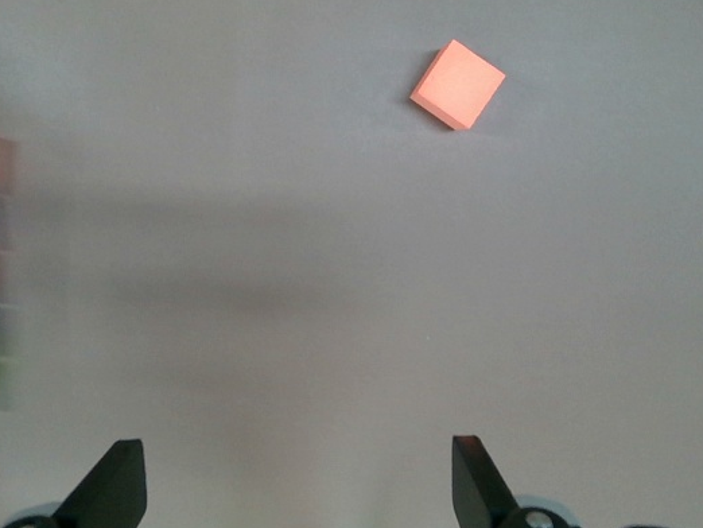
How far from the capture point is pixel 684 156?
0.574m

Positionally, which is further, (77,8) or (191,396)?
(191,396)

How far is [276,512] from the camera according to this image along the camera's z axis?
2.201ft

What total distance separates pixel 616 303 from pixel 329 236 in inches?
13.42

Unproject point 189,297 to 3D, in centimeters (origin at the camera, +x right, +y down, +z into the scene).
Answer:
(-19.0, 3.9, 60.3)

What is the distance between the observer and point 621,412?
2.112 ft

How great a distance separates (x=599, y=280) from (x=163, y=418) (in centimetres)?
54.6

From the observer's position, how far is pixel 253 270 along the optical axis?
1.959 ft

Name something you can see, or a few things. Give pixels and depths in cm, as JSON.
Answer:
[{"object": "orange cube", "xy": [457, 84], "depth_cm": 49.7}]

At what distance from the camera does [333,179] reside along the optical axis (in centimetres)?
57.5

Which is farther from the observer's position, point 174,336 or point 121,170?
point 174,336

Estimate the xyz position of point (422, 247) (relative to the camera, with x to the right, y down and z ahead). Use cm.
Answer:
(7.9, -1.9, 59.3)

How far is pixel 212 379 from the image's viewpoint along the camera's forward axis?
0.627 metres

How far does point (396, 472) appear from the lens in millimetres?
659

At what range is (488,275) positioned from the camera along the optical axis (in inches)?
23.69

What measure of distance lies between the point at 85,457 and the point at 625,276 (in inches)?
27.28

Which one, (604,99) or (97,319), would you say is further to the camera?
(97,319)

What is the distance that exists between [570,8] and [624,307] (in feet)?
1.100
